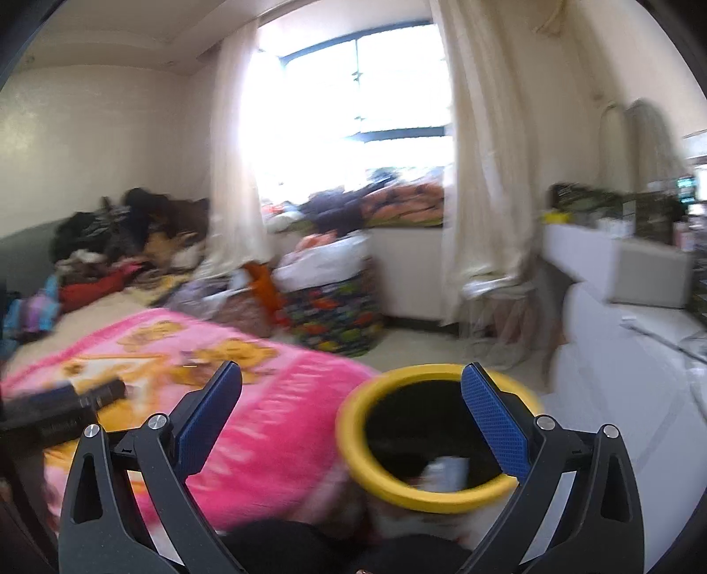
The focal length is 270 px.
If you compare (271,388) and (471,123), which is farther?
(471,123)

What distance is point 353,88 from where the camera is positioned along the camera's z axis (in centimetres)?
202.8

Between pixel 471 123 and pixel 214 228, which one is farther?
pixel 214 228

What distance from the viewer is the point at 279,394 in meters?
0.416

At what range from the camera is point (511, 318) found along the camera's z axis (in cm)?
112.2

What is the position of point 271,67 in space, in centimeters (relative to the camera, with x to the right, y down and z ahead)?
(-85.8, -236.3, 207.4)

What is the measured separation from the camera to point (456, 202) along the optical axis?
3.963 ft

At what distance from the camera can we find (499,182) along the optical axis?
102.0 centimetres

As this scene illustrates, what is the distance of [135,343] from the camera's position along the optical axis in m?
0.569

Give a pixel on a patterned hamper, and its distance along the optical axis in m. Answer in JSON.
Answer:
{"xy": [332, 309], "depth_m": 1.336}

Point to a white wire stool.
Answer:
(495, 305)

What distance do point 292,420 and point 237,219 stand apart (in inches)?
69.16

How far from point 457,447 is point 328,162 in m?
2.463

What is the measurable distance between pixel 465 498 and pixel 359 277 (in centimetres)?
122.0

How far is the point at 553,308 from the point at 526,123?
1.012 m

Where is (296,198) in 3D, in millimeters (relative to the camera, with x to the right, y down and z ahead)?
(-495, -811, 2287)

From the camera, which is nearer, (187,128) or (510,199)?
(510,199)

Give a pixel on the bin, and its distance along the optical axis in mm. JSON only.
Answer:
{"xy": [354, 446], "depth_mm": 275}

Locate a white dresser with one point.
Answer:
(628, 349)

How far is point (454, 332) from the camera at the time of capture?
1.550 m

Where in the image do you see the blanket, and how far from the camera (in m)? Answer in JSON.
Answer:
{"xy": [265, 424], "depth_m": 0.343}

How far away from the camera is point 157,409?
0.331m
